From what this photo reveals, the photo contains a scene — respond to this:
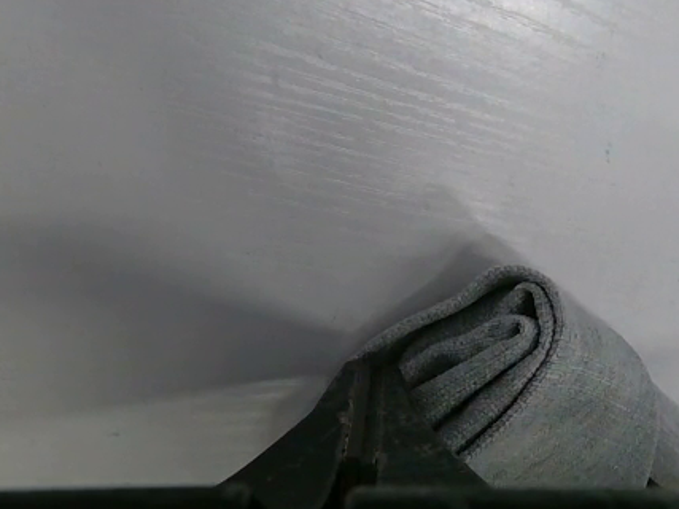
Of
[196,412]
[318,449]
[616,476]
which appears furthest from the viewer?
[616,476]

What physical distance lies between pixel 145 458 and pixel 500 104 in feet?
0.375

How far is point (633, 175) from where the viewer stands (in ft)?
0.514

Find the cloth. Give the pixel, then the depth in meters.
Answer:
(536,377), 0.144 meters

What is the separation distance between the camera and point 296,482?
7.7 centimetres

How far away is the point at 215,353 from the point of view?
14.0cm

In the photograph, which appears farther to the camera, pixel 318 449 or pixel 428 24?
pixel 428 24

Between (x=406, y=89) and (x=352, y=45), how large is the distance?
0.014 m

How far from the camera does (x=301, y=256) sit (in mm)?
135

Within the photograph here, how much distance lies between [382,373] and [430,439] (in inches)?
1.55

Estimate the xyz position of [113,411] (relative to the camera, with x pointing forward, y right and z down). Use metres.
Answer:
(0.138, -0.049, 0.034)

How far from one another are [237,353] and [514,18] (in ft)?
0.301

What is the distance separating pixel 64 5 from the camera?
0.100 meters

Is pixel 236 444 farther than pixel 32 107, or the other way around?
pixel 236 444

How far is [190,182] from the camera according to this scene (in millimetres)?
119

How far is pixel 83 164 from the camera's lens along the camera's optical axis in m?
0.112

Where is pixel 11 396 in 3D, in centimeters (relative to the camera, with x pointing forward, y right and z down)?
(12.8, -6.5, 2.9)

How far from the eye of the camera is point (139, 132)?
0.112 m
